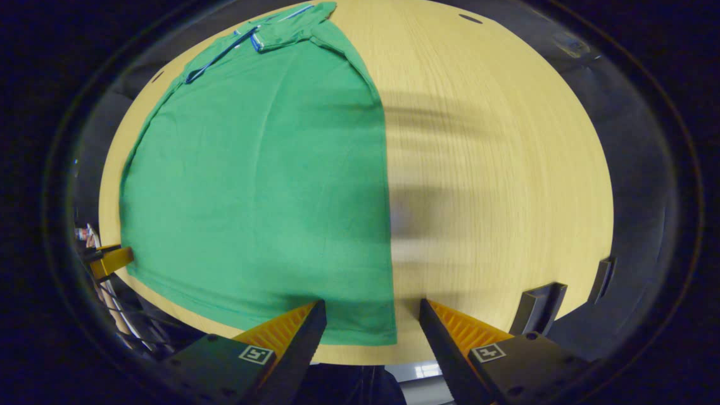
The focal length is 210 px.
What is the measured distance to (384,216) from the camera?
134 mm

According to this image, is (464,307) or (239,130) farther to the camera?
(239,130)

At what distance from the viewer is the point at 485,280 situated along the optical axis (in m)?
0.12

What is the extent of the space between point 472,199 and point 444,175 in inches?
1.14

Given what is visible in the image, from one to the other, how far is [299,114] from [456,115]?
0.418ft

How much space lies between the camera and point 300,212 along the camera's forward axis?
136 millimetres

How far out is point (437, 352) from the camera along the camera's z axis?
81mm

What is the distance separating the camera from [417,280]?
128 millimetres

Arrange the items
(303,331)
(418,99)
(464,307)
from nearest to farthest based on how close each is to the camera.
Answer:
(303,331)
(464,307)
(418,99)

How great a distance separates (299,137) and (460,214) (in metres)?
0.13

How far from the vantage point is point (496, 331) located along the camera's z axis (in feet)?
0.23

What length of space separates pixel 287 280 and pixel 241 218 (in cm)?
6.4

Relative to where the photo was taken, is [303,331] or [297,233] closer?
[303,331]

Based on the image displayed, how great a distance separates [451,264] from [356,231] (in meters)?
0.07

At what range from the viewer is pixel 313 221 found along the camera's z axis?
0.443 ft

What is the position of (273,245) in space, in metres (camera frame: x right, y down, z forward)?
(-0.062, 0.034, 0.134)

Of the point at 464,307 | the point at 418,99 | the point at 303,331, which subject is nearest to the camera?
the point at 303,331

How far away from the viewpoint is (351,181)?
137 millimetres

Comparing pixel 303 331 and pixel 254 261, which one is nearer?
pixel 303 331

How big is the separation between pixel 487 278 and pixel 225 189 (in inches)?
8.86

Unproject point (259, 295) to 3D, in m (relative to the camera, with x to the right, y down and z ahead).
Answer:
(-0.081, 0.081, 0.130)

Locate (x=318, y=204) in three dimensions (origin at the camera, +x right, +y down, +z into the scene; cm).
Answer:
(-2.8, 0.1, 13.6)

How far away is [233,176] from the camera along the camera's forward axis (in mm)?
140
